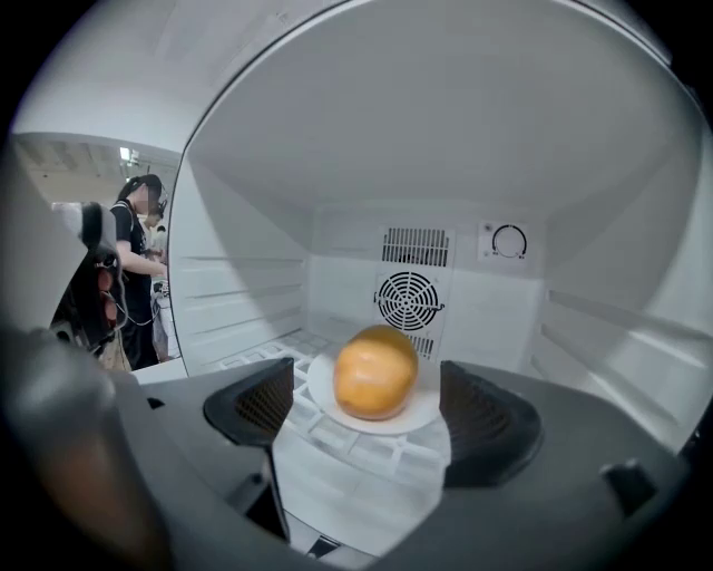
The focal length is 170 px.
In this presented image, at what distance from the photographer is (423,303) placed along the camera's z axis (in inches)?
8.85

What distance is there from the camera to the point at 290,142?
129 mm

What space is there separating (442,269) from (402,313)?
84mm

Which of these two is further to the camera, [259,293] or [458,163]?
[259,293]

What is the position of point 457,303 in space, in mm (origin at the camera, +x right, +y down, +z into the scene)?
(133, 33, 208)

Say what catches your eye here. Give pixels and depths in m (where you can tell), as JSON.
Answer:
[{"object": "small white plate", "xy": [414, 416]}, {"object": "orange round bun", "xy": [375, 373]}, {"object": "fan grille", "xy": [414, 298], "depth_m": 0.229}, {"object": "dial", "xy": [509, 240], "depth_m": 0.174}]

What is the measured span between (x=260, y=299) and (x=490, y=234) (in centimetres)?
32.8

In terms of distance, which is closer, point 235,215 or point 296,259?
point 235,215

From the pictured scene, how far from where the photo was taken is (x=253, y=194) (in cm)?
19.3

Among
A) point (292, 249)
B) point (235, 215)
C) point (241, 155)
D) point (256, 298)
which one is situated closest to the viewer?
point (241, 155)

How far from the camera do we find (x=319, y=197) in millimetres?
243

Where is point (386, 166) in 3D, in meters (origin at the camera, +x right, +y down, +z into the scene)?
(0.029, -0.122, 0.161)

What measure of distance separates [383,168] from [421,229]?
0.098 metres

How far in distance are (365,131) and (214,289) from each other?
228mm

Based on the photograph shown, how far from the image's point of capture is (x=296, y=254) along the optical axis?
268 millimetres

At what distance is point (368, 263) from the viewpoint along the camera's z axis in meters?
0.256

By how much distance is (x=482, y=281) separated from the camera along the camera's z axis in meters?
0.194

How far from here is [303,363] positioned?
206mm
